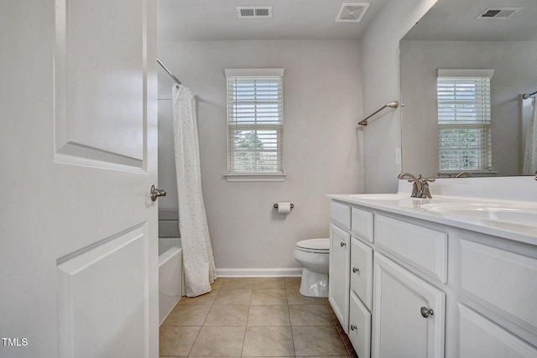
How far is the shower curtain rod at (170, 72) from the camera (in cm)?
215.3
